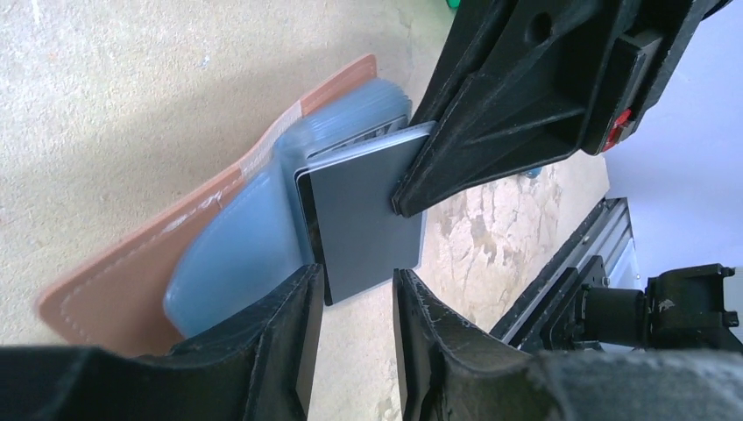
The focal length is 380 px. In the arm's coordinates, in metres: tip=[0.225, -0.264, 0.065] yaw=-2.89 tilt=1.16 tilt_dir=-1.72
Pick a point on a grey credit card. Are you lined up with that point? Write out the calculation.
Grey credit card: at (364, 240)
Going straight down, the gripper lands at: (284, 275)
Offset right in the image ≈ 0.011 m
Offset up in the image ≈ 0.016 m
Image right, in the arm's axes = (cos(yaw), sin(yaw)) = (cos(-2.89), sin(-2.89)) = (-0.969, -0.249)
Image up, in the arm's axes = (-sin(yaw), cos(yaw)) = (0.249, -0.969)
Move = offset right × image right + offset up × image up = 0.011 × (-0.969, -0.249) + 0.016 × (0.249, -0.969) = (-0.007, -0.018) m
New position = tip + move = (0.225, -0.264) + (-0.007, -0.018) = (0.218, -0.282) m
Length of the move = √((-0.007)² + (-0.018)²) = 0.019 m
Lined up (within 0.02 m)? 0.019 < 0.02, so yes
